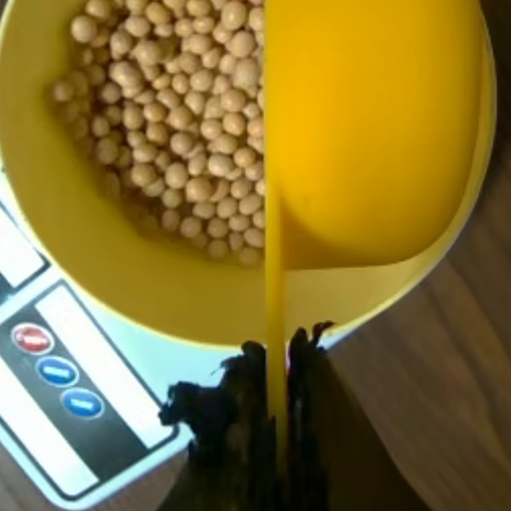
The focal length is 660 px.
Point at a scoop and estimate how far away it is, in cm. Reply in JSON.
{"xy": [374, 59], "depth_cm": 8.5}
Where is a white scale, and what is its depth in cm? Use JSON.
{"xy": [61, 374], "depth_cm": 22.9}
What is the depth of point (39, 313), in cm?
22.6
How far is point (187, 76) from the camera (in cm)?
19.0
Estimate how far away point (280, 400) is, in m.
0.079
